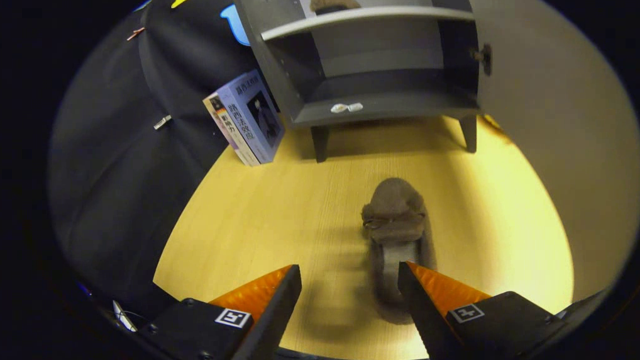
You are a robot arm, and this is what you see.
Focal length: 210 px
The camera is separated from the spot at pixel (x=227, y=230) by 0.387 m.
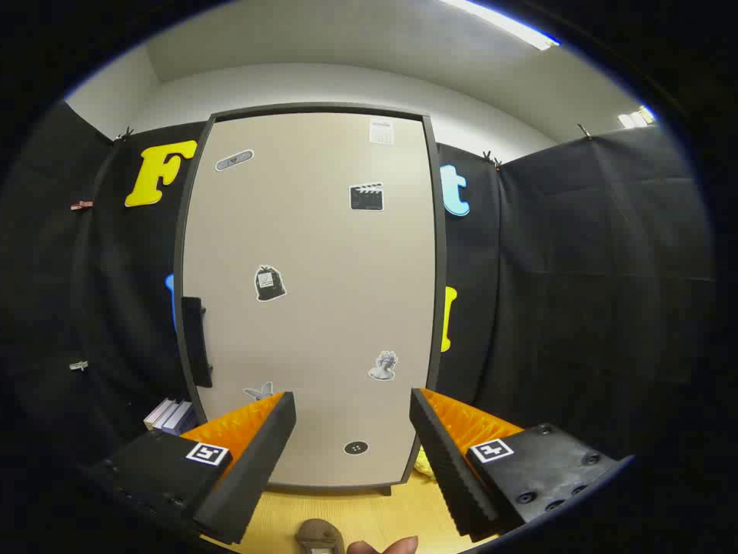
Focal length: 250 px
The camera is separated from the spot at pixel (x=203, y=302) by 0.267 m.
